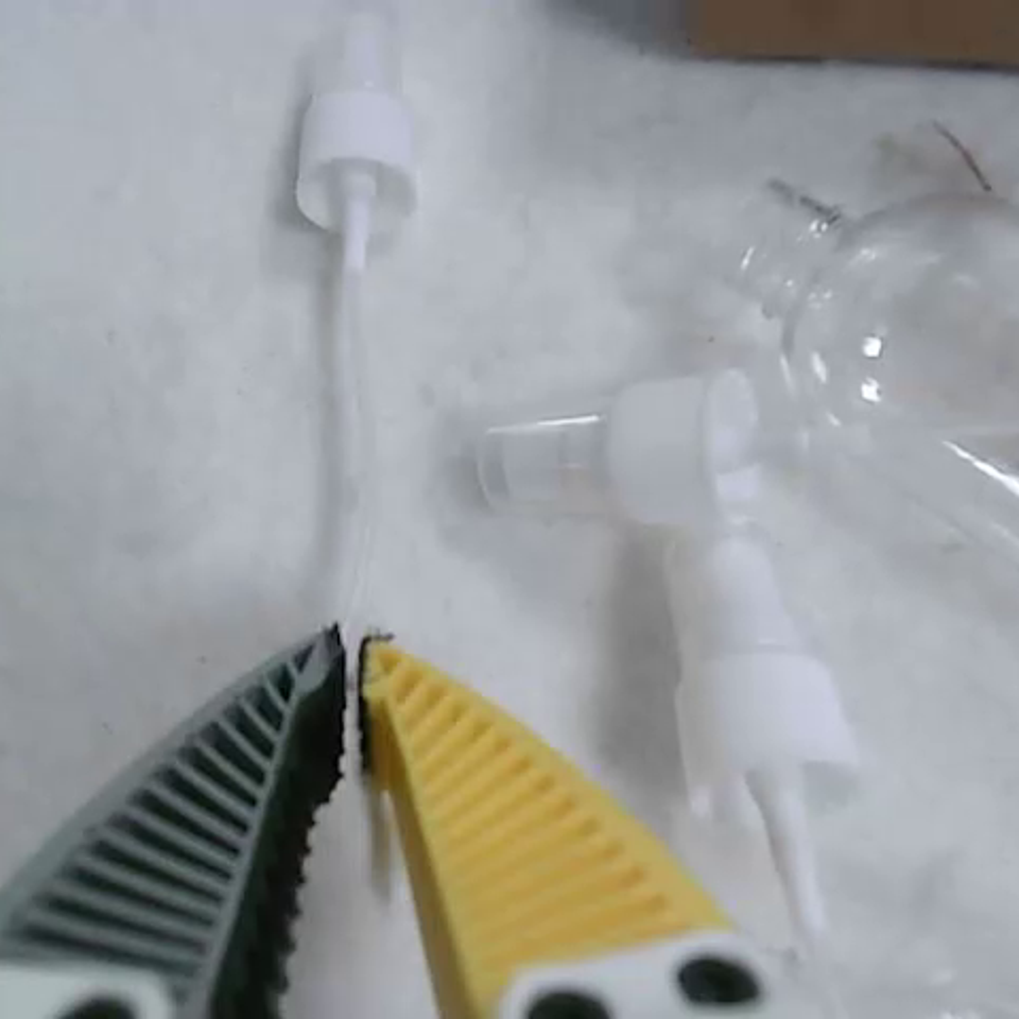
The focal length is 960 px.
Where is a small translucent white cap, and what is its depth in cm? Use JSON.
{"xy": [359, 126], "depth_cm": 18.8}
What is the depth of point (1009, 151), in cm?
16.8
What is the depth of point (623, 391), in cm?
15.7
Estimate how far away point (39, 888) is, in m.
0.086
